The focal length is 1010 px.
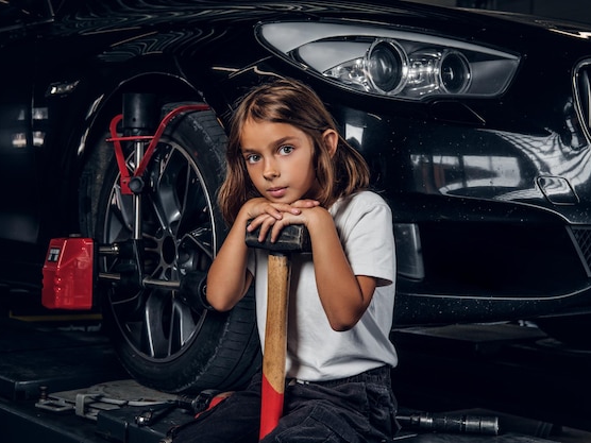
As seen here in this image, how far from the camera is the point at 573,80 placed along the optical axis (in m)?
2.42

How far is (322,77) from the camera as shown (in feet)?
7.37

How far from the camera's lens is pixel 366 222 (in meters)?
1.78

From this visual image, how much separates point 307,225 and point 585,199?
3.00ft

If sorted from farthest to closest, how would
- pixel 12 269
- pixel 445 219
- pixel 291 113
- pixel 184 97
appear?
pixel 12 269 → pixel 184 97 → pixel 445 219 → pixel 291 113

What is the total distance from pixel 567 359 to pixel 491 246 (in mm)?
1153

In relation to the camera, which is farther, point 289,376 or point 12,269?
point 12,269

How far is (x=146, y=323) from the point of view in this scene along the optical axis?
8.62 feet

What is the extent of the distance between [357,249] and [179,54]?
0.94m

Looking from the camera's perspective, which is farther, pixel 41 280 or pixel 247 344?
pixel 41 280

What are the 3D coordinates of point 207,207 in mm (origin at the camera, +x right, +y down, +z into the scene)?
(-209, -33, 2417)

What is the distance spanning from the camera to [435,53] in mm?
2352

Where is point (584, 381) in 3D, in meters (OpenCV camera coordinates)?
(0.84, 0.47, 2.93)

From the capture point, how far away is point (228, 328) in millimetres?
2319

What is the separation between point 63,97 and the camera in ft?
9.72

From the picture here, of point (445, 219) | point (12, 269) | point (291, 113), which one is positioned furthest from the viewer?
point (12, 269)

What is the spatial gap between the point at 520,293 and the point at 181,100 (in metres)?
1.00

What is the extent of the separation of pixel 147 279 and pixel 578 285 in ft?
3.46

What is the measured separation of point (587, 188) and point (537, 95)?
25cm

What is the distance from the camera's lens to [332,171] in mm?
1800

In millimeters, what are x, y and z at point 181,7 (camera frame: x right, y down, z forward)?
(-318, -594, 2813)

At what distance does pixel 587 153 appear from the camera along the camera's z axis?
7.77 ft

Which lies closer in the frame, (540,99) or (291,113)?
(291,113)
